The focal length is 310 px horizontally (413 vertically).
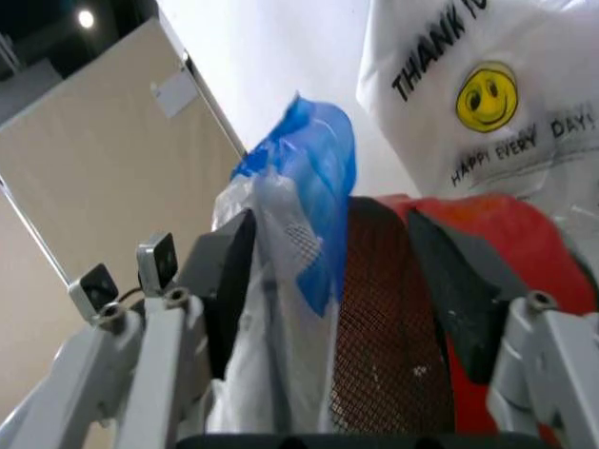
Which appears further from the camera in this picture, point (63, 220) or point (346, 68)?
point (63, 220)

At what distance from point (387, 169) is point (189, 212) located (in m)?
1.868

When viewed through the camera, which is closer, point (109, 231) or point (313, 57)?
point (313, 57)

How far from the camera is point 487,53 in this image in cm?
34.9

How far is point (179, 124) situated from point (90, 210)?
28.96 inches

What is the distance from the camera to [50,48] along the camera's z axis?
3.591 metres

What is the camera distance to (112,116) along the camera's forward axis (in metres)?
2.122

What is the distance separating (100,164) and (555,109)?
236.9cm

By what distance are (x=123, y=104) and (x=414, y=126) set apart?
2.280m

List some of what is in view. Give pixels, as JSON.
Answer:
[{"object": "trash bin", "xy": [389, 320]}]

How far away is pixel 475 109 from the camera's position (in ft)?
1.337

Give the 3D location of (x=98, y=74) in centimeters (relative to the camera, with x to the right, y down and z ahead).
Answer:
(-141.0, -78.8, 214.4)

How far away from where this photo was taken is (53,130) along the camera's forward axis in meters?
1.988

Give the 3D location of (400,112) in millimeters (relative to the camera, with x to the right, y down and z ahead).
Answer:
(143, -119, 439)

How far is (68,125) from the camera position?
2021 millimetres

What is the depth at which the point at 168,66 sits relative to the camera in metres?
2.310

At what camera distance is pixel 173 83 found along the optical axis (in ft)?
7.535

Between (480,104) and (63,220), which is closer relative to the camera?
(480,104)
